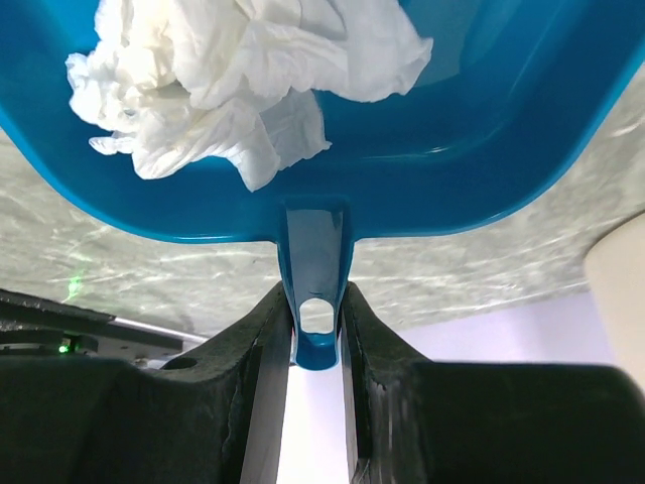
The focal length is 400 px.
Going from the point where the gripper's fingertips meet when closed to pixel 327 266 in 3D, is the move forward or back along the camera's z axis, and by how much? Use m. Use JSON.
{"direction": "back", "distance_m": 0.035}

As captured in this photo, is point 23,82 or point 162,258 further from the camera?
point 162,258

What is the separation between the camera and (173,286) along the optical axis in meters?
0.221

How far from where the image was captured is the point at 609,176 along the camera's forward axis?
0.547 ft

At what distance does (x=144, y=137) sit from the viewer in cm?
7.9

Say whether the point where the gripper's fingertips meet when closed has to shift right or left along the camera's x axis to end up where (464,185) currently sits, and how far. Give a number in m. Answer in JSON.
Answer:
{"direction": "right", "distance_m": 0.041}

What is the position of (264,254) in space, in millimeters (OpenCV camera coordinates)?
(-33, 7, 197)

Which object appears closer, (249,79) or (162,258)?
(249,79)

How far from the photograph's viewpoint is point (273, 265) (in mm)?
210

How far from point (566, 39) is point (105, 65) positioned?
3.69 inches

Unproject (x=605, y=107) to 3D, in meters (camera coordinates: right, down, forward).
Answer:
(0.054, -0.026, 0.076)

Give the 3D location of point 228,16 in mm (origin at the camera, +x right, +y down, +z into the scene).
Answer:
(-18, -39, 68)

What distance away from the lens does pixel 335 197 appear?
0.105 meters

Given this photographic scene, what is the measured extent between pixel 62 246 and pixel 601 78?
0.624 feet

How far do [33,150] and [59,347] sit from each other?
20.8cm

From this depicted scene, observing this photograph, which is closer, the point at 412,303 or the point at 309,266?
the point at 309,266

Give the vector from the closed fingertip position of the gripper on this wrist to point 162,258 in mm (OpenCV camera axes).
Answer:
(-74, -10, 37)

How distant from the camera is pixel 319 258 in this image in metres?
0.112

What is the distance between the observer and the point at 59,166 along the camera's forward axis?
8.3 cm

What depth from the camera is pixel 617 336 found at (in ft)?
0.733

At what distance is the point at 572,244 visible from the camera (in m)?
0.235

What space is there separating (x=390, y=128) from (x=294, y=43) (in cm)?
4.2

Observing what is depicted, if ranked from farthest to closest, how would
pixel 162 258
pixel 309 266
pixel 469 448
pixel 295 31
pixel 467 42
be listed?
pixel 162 258 > pixel 309 266 > pixel 467 42 > pixel 295 31 > pixel 469 448

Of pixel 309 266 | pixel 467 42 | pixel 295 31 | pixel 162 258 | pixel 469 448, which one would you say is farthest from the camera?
pixel 162 258

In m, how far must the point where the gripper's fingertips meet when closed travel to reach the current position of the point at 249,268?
0.071

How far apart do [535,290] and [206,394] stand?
0.340 m

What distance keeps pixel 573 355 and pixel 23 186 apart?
43.3cm
